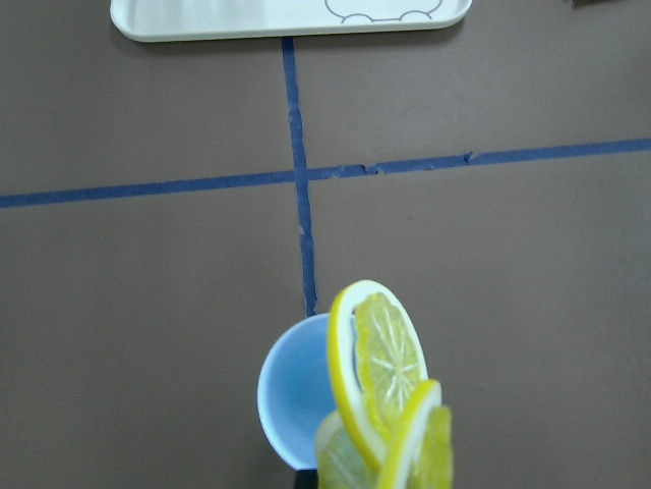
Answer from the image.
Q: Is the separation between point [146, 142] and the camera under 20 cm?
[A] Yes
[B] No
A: B
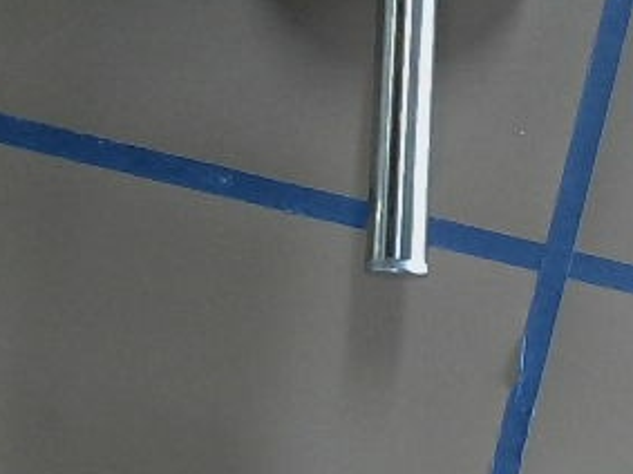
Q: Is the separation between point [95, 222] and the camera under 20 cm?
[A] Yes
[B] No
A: B
